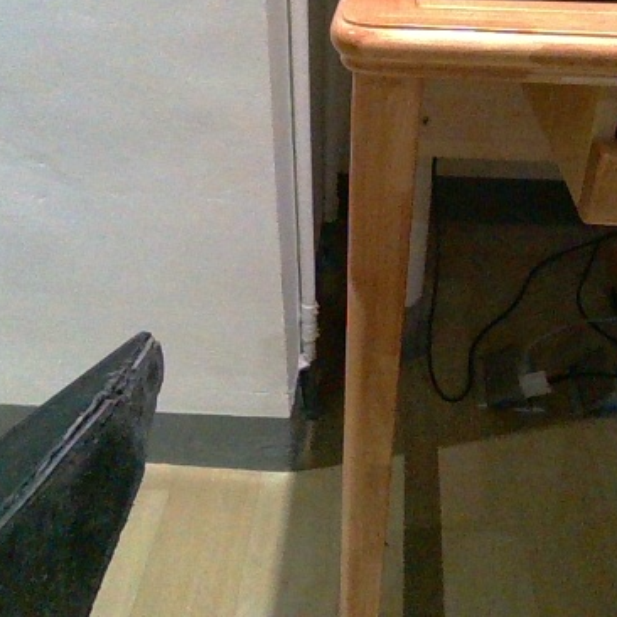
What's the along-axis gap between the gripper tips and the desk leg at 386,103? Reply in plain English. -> The forward distance from the fingertips along the approach axis to the desk leg at 386,103 is 27.0 centimeters.
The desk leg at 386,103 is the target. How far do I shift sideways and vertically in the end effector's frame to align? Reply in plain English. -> The sideways and vertical offset from the gripper's axis to the desk leg at 386,103 is 0.2 centimeters right and 5.7 centimeters down.
